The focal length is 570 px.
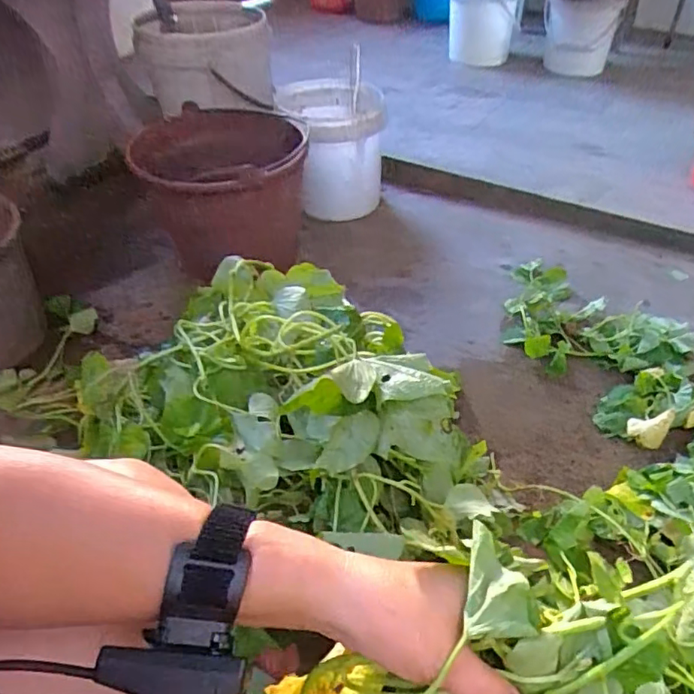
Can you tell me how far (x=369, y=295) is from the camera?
3.901 feet

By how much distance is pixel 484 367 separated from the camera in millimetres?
1032

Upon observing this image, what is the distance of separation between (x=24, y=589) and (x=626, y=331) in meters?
1.02

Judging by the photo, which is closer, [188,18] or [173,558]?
[173,558]

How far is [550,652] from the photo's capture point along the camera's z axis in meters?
0.25

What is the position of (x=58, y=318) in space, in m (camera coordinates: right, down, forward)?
(-0.521, -0.045, 1.112)

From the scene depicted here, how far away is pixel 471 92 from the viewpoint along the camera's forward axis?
6.394 ft

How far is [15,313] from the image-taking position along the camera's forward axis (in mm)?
1051

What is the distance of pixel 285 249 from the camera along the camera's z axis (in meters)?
1.33

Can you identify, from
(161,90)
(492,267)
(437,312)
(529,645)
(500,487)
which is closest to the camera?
(529,645)

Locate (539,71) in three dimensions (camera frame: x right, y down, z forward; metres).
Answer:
(0.743, -1.042, 2.218)

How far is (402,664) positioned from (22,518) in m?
0.18

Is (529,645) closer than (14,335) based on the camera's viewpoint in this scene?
Yes

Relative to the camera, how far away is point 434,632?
254 millimetres

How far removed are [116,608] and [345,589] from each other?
11.0 cm

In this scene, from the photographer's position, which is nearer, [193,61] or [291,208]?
[291,208]

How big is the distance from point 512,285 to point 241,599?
1077mm

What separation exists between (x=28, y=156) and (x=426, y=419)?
1392mm

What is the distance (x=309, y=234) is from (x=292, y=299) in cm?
59.5

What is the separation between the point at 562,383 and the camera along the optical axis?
3.290 ft

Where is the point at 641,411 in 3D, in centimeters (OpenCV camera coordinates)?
(50.2, 11.0, 90.7)

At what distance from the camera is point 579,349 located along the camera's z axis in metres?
1.05

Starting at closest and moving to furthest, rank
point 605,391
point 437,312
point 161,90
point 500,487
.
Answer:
1. point 500,487
2. point 605,391
3. point 437,312
4. point 161,90
